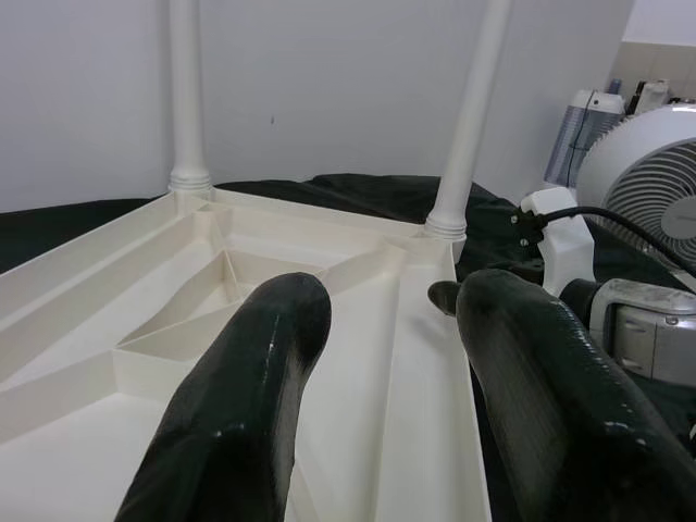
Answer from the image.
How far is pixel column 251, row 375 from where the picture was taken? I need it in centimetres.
6.3 cm.
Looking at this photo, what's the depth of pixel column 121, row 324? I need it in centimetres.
31.5 cm.
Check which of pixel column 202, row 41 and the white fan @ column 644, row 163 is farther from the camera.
The white fan @ column 644, row 163.
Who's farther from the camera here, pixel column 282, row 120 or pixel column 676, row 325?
Pixel column 282, row 120.
